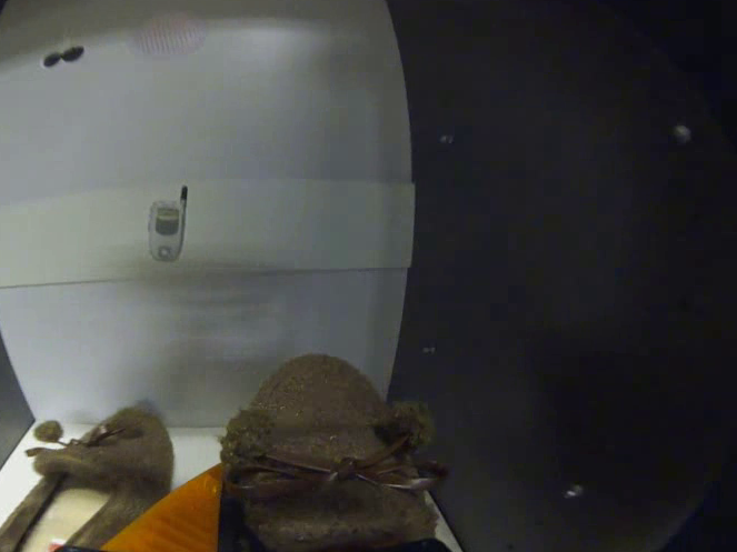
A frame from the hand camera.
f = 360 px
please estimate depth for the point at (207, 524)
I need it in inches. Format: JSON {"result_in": 2.9}
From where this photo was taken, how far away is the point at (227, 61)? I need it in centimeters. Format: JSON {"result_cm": 20.0}
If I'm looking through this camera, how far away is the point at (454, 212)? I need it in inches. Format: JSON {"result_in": 9.0}
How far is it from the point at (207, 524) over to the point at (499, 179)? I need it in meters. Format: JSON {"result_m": 0.214}
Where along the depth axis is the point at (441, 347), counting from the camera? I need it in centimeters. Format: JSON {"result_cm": 24.8}
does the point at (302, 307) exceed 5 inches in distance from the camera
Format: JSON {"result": true}
